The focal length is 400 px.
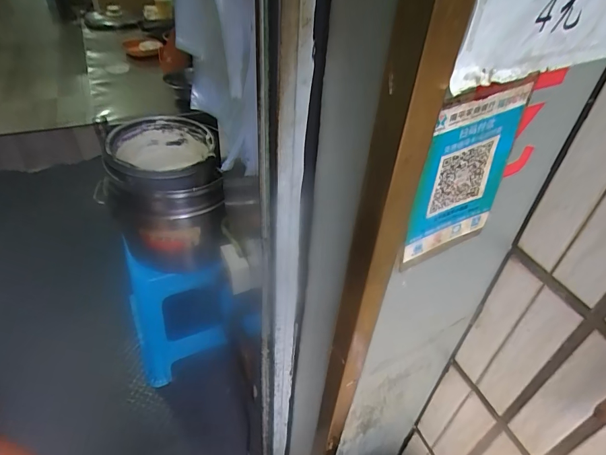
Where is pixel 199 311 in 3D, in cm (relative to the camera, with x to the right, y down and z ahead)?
(-31.1, 25.2, 119.5)

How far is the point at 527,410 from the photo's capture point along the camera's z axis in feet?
1.710

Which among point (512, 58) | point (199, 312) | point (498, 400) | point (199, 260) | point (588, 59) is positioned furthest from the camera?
point (199, 312)

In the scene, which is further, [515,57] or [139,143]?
[139,143]

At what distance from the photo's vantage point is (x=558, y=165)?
0.410m

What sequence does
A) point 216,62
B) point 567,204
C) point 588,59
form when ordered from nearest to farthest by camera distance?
point 588,59 < point 567,204 < point 216,62

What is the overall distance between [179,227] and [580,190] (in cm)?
85.5

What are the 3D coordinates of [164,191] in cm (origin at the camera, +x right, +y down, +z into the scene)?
(-32.9, -8.6, 94.4)

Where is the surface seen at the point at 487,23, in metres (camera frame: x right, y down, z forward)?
(0.108, -0.119, 0.232)

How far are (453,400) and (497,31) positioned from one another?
606 millimetres

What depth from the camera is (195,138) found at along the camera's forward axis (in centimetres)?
107.5

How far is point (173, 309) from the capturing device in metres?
1.209

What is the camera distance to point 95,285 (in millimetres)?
2032

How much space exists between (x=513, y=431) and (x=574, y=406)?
122mm

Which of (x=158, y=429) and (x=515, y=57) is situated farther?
(x=158, y=429)

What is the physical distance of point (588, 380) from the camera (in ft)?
1.427

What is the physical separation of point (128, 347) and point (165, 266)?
1.578ft

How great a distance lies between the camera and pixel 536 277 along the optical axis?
0.466 m

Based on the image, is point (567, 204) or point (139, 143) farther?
point (139, 143)

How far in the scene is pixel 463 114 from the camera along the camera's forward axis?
0.903 feet

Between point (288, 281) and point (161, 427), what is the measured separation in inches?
42.62

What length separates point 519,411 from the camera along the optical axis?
532mm

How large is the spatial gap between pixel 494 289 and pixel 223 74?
0.450m
